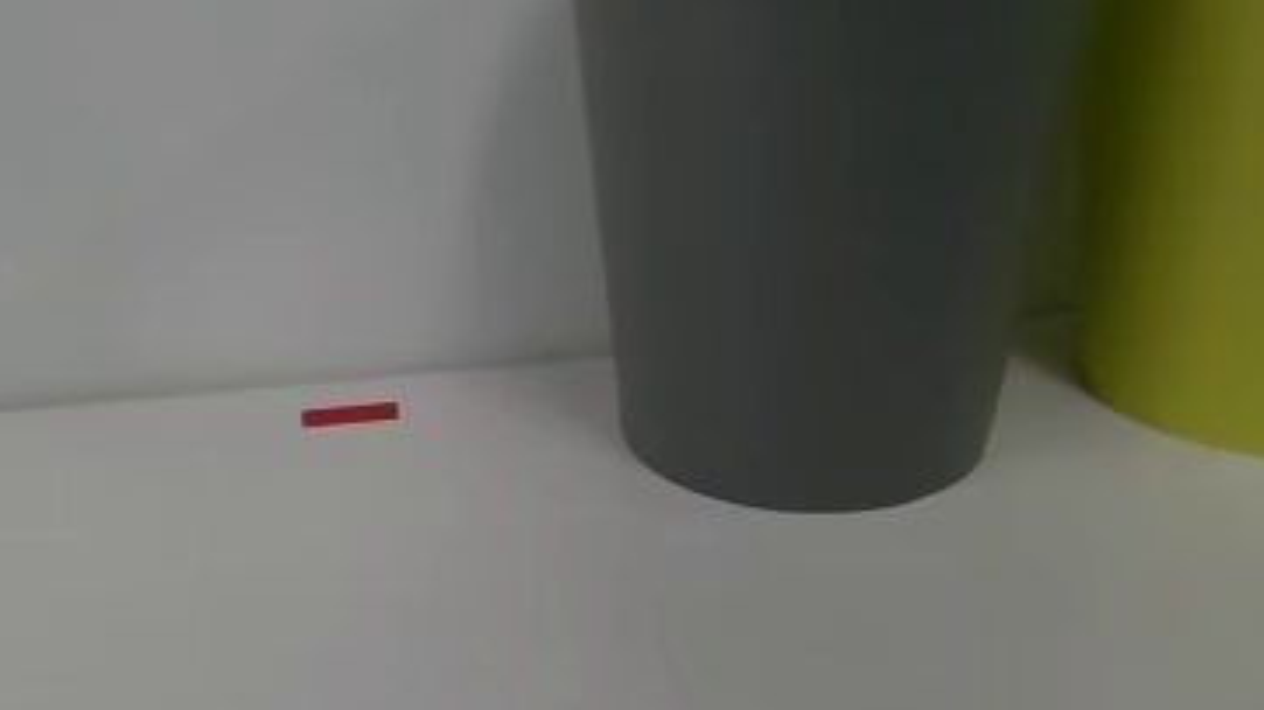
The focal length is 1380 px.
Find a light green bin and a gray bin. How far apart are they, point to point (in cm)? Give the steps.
Light green bin: pixel (1199, 155), depth ≈ 52.6 cm
Gray bin: pixel (828, 183), depth ≈ 46.4 cm
Gap across the image ≈ 16.3 cm
Depth gap = 52.6 - 46.4 = 6.2 cm
Total distance = √(gap across the image² + depth gap²) = √(16.3² + 6.2²) = 17.4 cm
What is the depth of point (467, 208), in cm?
65.7
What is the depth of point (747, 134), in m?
0.462
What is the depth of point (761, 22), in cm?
44.0
